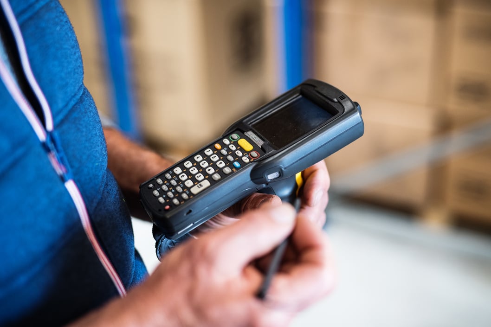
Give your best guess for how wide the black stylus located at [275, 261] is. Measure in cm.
roughly 0.6 cm

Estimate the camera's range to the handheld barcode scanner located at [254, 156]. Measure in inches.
30.9 in or so.

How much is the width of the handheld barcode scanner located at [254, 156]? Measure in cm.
7.8 cm

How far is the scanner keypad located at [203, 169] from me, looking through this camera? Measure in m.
Roughly 0.784 m.

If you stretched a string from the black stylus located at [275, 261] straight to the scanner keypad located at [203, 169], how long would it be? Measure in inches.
About 7.4 in, straight-line.

